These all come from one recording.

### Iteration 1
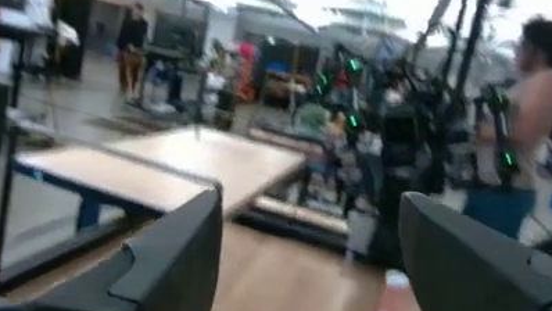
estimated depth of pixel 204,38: 4.5 m

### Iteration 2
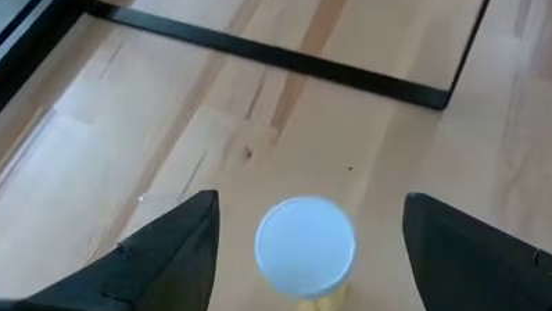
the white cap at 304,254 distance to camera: 0.1 m
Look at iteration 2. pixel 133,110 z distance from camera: 0.2 m

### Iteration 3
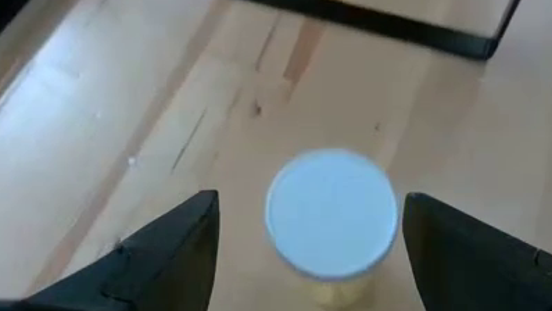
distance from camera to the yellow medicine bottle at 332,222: 0.1 m
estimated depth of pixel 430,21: 0.2 m

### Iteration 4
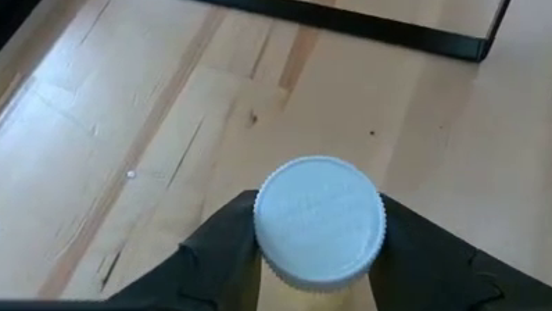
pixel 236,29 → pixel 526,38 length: 0.1 m
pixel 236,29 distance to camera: 0.2 m

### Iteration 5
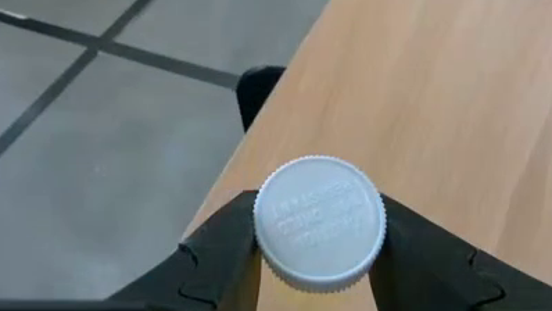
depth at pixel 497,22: 0.3 m

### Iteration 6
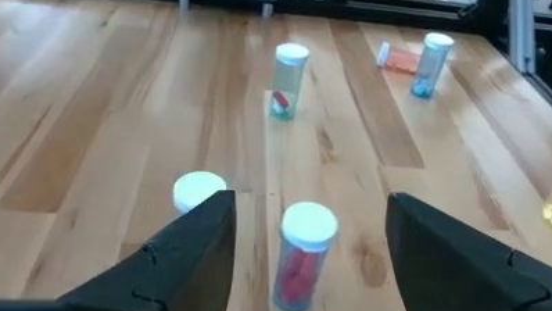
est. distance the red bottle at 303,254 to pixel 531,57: 0.5 m
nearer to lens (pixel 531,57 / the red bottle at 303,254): the red bottle at 303,254
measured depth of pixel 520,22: 0.6 m
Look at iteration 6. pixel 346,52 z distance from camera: 0.5 m
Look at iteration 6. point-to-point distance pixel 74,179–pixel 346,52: 0.3 m
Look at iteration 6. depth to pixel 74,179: 0.3 m
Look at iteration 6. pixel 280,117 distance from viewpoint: 0.4 m
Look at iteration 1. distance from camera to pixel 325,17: 4.3 m
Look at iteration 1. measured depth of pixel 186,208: 0.1 m
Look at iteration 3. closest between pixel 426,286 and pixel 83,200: pixel 426,286
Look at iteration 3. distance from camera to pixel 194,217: 0.1 m
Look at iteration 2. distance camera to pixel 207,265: 0.1 m
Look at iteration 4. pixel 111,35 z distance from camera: 0.2 m
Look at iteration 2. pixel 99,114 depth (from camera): 0.2 m
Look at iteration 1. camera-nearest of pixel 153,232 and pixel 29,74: pixel 153,232
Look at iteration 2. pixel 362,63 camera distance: 0.2 m
